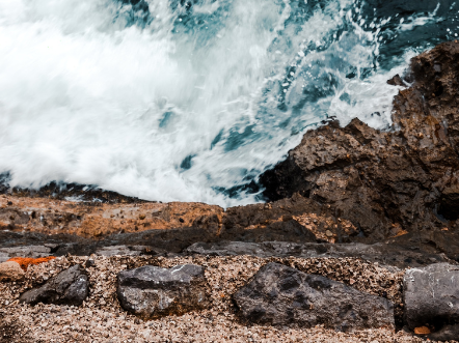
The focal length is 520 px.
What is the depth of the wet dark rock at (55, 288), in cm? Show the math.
Edge pixels: (20, 301), (81, 266)
Real size ≈ 31.2 cm
Size in pixels = √((81 - 20)² + (301 - 266)²) = 70 px
Distance = focal length × real size / size in pixels = 520 × 31.2 / 70 = 231.8 cm
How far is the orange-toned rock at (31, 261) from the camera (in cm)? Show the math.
Edge pixels: (8, 259), (54, 257)
Real size ≈ 21.7 cm
Size in pixels = √((54 - 8)² + (259 - 257)²) = 46 px
Distance = focal length × real size / size in pixels = 520 × 21.7 / 46 = 245.3 cm
